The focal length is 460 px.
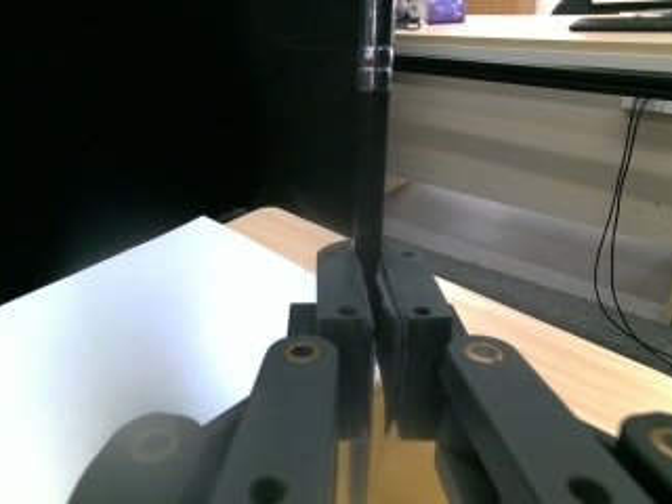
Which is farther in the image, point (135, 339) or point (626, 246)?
point (626, 246)

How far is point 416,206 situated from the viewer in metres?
1.941

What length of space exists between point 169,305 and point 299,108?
708 millimetres

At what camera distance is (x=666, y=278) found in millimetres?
1429

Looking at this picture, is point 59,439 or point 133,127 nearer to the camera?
point 59,439

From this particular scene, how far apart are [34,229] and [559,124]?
1260 mm

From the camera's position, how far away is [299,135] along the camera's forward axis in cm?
105.5

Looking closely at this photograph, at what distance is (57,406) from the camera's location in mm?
328

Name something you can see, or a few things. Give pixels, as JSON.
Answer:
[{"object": "black stick", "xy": [368, 137]}]

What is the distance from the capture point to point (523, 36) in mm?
1179

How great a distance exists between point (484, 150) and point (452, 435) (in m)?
1.460

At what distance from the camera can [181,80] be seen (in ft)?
2.864

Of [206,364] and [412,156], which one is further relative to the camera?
[412,156]

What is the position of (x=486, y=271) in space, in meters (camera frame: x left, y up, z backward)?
(-0.521, -0.069, -1.598)

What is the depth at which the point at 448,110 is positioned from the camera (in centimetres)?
144.5

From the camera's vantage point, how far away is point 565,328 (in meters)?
1.331

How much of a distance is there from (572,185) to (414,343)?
1.390m

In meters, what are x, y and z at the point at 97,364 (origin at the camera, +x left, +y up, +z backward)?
(0.193, -0.091, -0.363)
